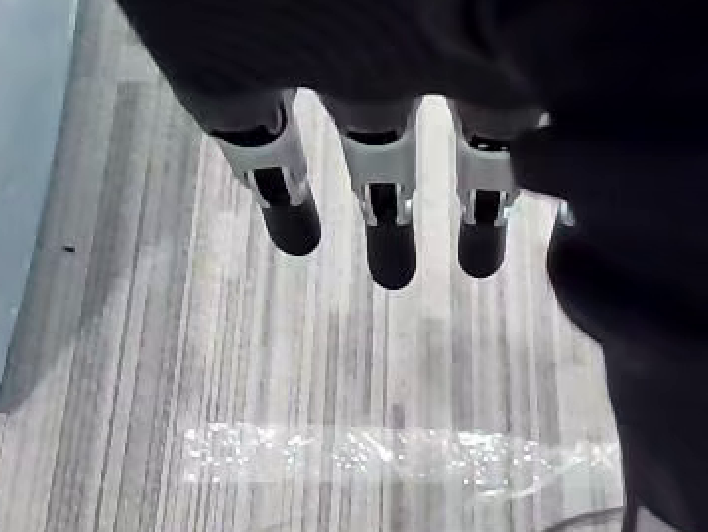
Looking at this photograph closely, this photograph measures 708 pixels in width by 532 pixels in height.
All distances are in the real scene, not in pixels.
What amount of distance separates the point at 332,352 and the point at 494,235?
0.452 meters

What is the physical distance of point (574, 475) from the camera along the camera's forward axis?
575mm

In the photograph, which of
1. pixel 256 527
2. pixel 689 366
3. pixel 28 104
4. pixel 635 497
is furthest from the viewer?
pixel 28 104

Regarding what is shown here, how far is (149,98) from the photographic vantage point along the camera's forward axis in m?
0.742

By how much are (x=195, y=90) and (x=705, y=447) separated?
82 mm

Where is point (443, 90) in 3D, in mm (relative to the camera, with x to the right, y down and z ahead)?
(12, -23, 84)

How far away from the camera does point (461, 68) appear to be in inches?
3.04

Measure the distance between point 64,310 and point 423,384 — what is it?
0.355 meters

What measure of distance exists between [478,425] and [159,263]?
0.368 metres

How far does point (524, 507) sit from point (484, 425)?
0.304ft

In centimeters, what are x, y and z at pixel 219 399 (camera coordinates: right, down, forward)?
(-13.0, 13.3, 60.3)

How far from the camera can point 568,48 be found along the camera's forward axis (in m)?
0.052

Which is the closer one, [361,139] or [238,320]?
[361,139]

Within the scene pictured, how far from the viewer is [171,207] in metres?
0.688

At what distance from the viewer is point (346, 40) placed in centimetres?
7.6

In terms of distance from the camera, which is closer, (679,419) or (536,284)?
(679,419)

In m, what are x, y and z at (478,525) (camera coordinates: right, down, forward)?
(0.122, 0.260, 0.559)

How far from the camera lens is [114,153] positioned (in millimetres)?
711

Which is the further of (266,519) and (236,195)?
(236,195)

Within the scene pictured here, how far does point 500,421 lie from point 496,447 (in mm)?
28

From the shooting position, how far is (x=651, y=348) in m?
0.060

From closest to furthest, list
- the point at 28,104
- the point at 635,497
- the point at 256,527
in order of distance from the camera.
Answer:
the point at 635,497 → the point at 256,527 → the point at 28,104

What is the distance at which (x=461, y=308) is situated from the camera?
2.138ft
